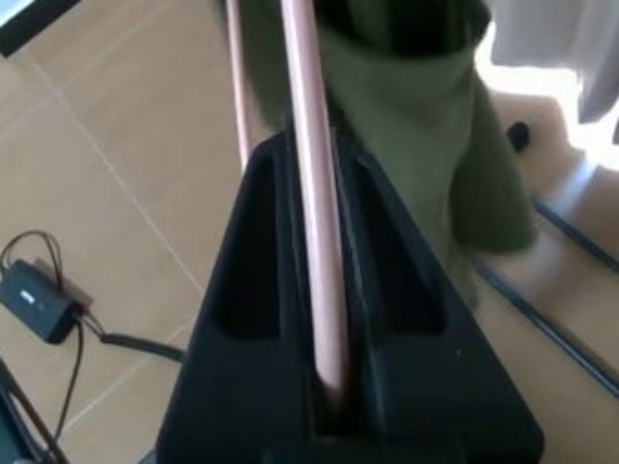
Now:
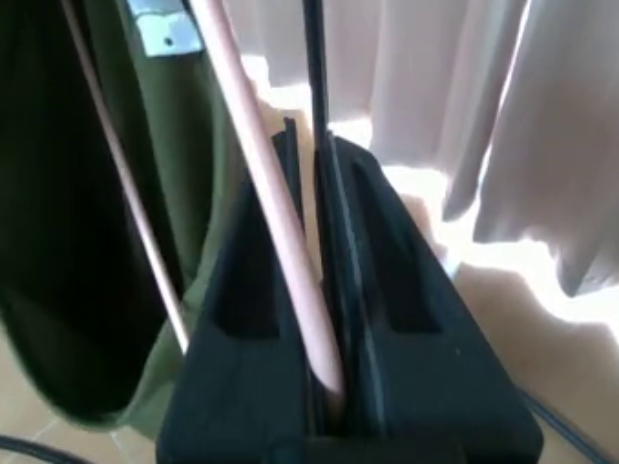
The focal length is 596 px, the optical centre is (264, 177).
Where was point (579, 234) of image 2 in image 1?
out of view
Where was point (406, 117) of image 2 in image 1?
[537, 12]
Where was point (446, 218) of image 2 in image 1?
[583, 119]
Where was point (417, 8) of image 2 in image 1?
out of view
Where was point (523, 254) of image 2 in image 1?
out of view
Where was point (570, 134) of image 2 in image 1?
out of view
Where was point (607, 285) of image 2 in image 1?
out of view
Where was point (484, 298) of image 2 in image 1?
out of view
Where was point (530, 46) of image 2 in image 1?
out of view
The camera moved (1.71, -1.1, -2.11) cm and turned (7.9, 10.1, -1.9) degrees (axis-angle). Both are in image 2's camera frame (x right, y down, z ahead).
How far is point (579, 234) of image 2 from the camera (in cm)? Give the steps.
Match in image 1: out of view, so can't triangulate
Depth ≈ 98.9 cm
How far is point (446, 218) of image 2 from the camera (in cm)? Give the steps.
Match in image 1: (583, 119)
Lens distortion: small
Without the rotation = (583, 119) rotated by (-7.9, -10.1, 1.9) degrees = (458, 211)
Disparity in x = 458 − 446 = 12 px
Pixels from centre = 458 − 264 = 194 px
Depth = (focal length × move right − pixels from centre × move ahead) / disparity = (596 × 1.71 − 194 × (-2.11)) / 12 = (1019.16 − (-409.34)) / 12 = 1428.5 / 12 = 119.0 cm
